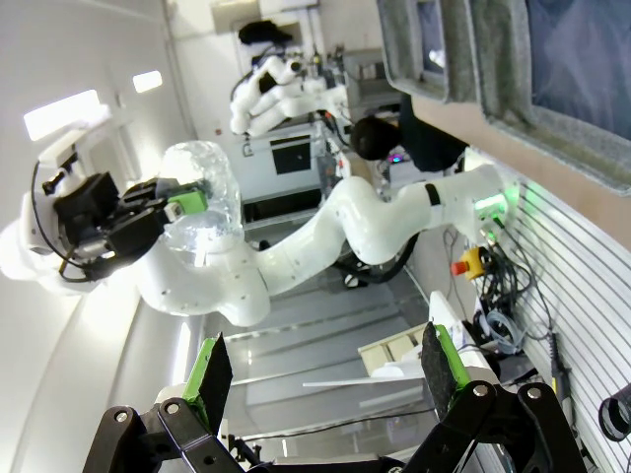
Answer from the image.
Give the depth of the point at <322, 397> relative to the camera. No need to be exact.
11 ft
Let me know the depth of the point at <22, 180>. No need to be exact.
5 ft
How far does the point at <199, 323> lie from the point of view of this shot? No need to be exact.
12 ft
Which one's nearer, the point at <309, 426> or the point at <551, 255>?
the point at <551, 255>
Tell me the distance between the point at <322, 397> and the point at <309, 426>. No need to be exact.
1 ft
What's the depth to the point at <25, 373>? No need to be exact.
4 ft
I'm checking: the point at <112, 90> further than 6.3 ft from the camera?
yes
